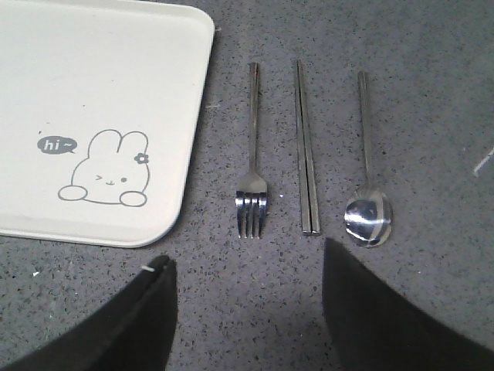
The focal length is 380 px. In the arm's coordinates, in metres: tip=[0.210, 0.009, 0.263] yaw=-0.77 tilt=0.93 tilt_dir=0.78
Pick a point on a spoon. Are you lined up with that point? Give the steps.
Spoon: at (369, 212)
Going straight down, the gripper lands at: (249, 355)
Error right in the picture ~ 0.097 m
Error up in the picture ~ 0.101 m
Picture right, in the arm's axes = (cos(yaw), sin(yaw)) = (cos(-0.77), sin(-0.77)) = (0.718, -0.696)
Picture up, in the arm's axes = (-sin(yaw), cos(yaw)) = (0.696, 0.718)
Move = error right * picture right + error up * picture up = 0.097 * (0.718, -0.696) + 0.101 * (0.696, 0.718) = (0.140, 0.005) m
Goal = tip + move = (0.210, 0.009) + (0.140, 0.005) = (0.350, 0.014) m
Length of the move = sqrt(0.140**2 + 0.005**2) = 0.140 m
Lined up (within 0.02 m)? 0.140 >= 0.02, so no
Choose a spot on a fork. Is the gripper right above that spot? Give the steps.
Fork: at (251, 200)
Going straight down, the gripper lands at: (249, 355)
Error right in the picture ~ 0.005 m
Error up in the picture ~ 0.110 m
Picture right, in the arm's axes = (cos(yaw), sin(yaw)) = (cos(-0.77), sin(-0.77)) = (0.718, -0.696)
Picture up, in the arm's axes = (-sin(yaw), cos(yaw)) = (0.696, 0.718)
Move = error right * picture right + error up * picture up = 0.005 * (0.718, -0.696) + 0.110 * (0.696, 0.718) = (0.080, 0.075) m
Goal = tip + move = (0.210, 0.009) + (0.080, 0.075) = (0.290, 0.084) m
Length of the move = sqrt(0.080**2 + 0.075**2) = 0.110 m
Lined up (within 0.02 m)? 0.110 >= 0.02, so no
